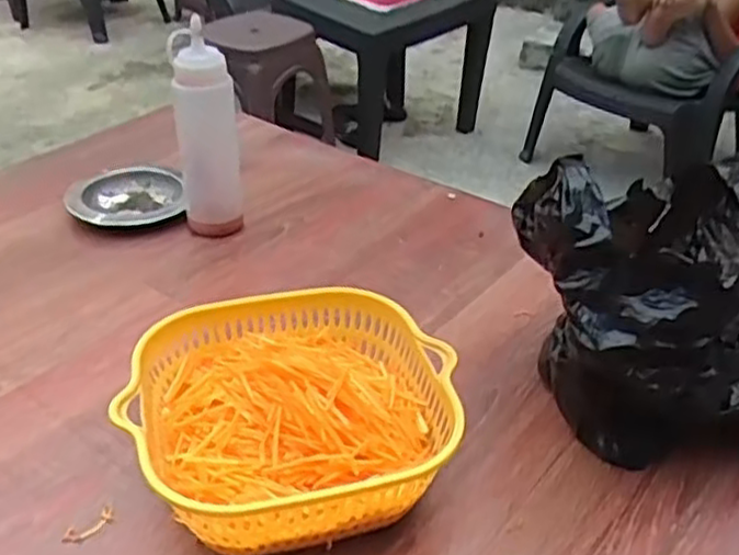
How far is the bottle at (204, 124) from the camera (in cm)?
67.7
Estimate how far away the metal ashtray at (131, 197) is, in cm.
74.9
